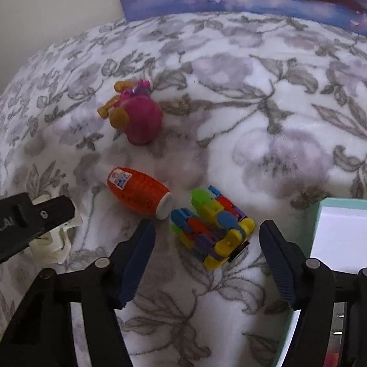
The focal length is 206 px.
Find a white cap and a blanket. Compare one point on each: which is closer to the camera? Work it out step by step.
White cap: at (164, 206), depth: about 13.3 cm
Blanket: at (269, 100), depth: about 16.9 cm
Depths: 13.3 < 16.9
Closer to the camera: white cap
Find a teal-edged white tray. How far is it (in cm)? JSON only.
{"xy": [352, 227], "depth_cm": 11.4}
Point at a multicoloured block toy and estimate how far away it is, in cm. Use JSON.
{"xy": [215, 230], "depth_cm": 10.5}
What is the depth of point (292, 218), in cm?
12.9
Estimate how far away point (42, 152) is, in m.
0.200
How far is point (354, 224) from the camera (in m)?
0.114
